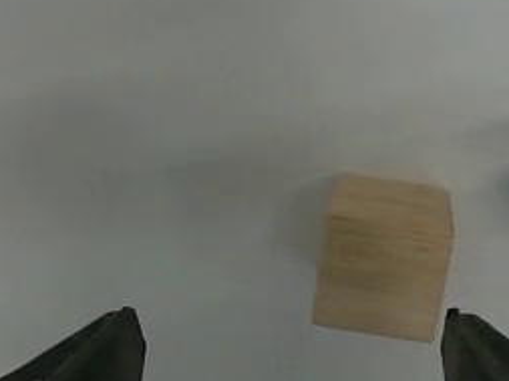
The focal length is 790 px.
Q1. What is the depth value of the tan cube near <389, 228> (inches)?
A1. 7.0 in.

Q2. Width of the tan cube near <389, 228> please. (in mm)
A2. 28 mm.

